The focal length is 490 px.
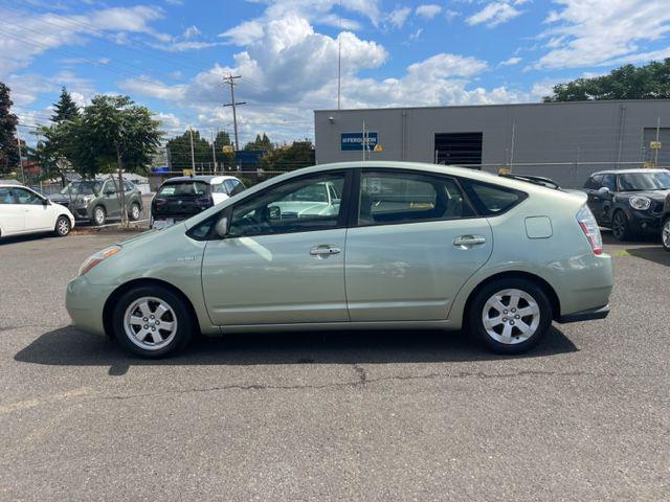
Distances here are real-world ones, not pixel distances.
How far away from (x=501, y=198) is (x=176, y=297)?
2918 millimetres

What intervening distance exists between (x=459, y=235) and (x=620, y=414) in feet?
5.56

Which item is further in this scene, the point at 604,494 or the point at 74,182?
the point at 74,182

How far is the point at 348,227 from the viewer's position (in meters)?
4.13

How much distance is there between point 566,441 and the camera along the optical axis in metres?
2.92

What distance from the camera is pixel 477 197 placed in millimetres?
4211

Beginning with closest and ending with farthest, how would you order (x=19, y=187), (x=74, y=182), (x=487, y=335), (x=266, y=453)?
(x=266, y=453)
(x=487, y=335)
(x=19, y=187)
(x=74, y=182)

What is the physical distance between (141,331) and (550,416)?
10.8ft

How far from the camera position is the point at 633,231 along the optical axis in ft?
33.9

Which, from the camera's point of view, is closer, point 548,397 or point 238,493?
point 238,493

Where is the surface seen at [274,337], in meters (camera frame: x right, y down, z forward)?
(-0.60, 0.86, 4.88)

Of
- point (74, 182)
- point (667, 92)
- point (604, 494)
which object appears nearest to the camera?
point (604, 494)

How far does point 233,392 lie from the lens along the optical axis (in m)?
3.68

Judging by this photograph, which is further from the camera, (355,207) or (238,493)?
(355,207)

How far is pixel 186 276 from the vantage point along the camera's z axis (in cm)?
414

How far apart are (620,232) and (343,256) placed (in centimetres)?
908

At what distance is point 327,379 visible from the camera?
3.87 meters

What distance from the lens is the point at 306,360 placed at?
14.0 ft

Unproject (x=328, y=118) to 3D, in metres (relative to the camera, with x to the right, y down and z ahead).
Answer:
(-0.42, -8.24, 30.58)

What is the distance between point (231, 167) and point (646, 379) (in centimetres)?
7475

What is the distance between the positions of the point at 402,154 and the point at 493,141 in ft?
18.3

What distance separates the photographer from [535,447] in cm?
287

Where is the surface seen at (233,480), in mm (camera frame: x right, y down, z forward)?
(-545, 1239, 2648)
